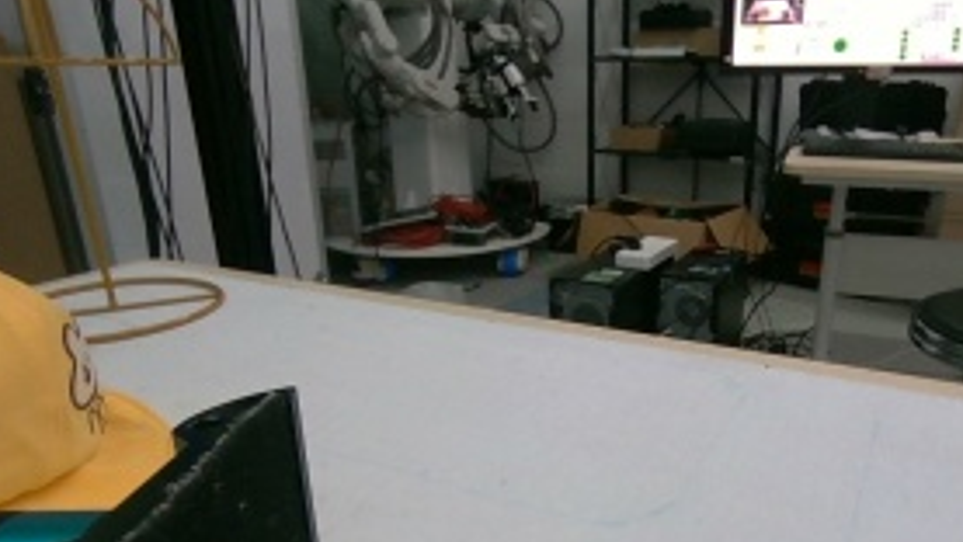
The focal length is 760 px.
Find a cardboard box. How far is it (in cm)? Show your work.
Pixel: (703, 224)
Edge pixels: (582, 227), (759, 227)
Span in pixels = 759 − 582 = 177 px
Physical span ≈ 64.3 cm
Distance from the camera = focal length × physical span / span in pixels = 760 × 64.3 / 177 = 276.1 cm
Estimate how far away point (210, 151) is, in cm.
134.4
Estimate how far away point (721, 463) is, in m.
0.35
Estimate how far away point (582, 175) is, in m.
3.51
